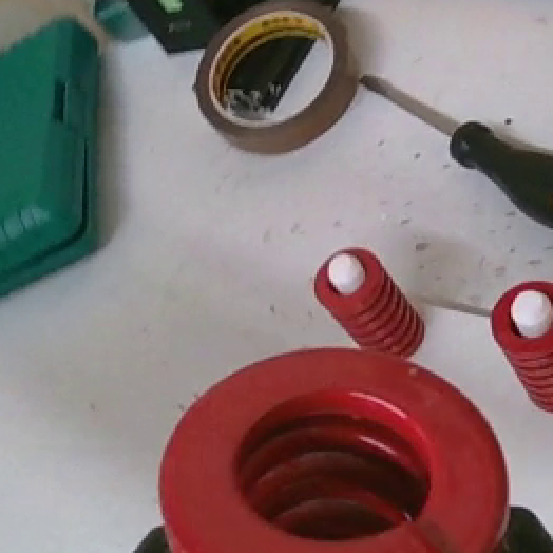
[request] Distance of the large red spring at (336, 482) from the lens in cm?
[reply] 9.3
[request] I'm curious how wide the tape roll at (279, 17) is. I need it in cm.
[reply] 9.5
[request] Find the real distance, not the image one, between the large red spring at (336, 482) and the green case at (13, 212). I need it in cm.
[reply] 44.1
